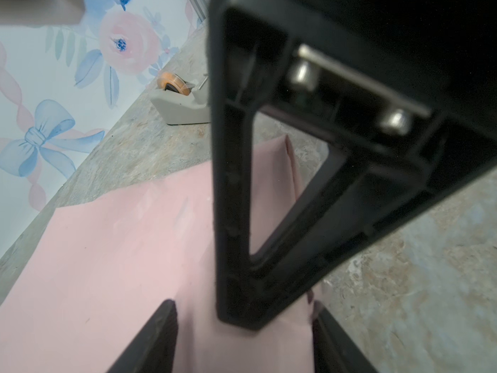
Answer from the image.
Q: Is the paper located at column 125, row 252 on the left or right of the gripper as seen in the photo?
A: left
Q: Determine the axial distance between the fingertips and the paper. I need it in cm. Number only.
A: 4.3
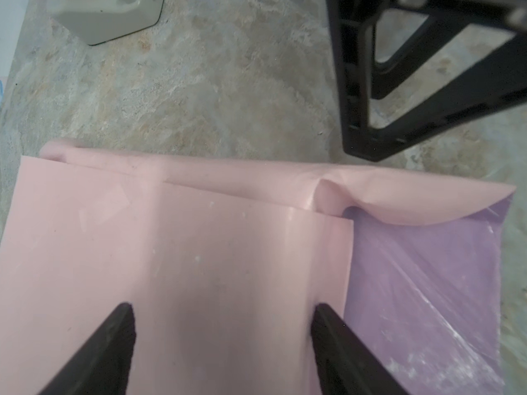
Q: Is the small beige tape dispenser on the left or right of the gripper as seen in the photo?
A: left
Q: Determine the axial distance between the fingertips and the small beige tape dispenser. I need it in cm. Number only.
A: 23.6
